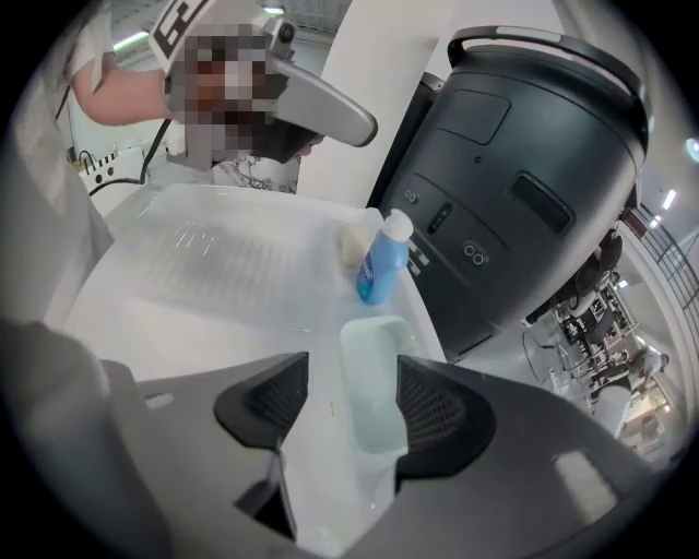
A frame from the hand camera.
> From this vantage point, how far off is the bottle at (387,257)? Roughly is fine. Reply in plain English.
As far as I can tell, the bottle at (387,257) is 6 inches from the camera.
